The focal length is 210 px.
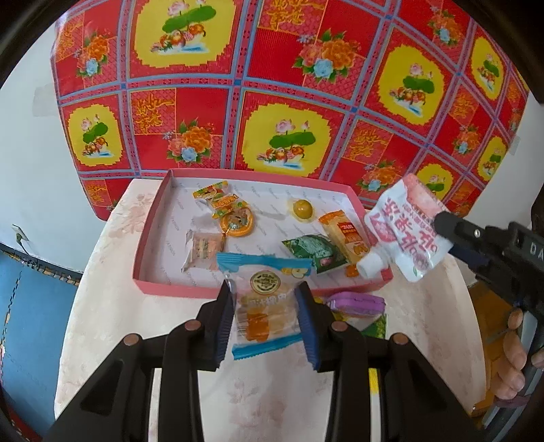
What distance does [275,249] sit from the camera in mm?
244

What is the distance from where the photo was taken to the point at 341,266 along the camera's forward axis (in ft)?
0.728

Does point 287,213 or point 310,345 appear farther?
point 287,213

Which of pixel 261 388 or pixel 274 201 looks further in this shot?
pixel 274 201

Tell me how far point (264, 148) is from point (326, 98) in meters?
0.106

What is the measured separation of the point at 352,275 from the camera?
0.747 ft

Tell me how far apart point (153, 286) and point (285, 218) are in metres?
0.186

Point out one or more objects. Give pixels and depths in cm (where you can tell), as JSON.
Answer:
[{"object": "yellow jelly cup", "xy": [303, 209], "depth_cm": 27.8}, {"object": "pale round table", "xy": [112, 323], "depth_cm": 14.7}, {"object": "purple packet", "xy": [357, 304], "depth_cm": 16.7}, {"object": "orange packet", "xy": [345, 236], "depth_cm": 25.0}, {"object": "pink tray", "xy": [150, 238], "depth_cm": 20.4}, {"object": "green packet", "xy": [315, 253]}]

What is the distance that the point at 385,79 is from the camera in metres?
0.172

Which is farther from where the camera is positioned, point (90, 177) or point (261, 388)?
point (90, 177)

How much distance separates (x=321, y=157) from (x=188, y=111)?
0.189m

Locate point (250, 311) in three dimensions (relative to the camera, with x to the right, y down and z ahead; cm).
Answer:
(-0.7, 4.2, 10.5)

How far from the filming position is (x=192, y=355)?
0.065 m

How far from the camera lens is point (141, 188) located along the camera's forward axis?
0.880 feet

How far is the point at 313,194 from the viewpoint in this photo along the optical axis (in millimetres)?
319

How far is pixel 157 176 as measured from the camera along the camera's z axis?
287 mm

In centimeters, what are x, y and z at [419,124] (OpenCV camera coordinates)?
(23.0, -15.8, 21.2)

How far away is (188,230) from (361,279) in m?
0.219
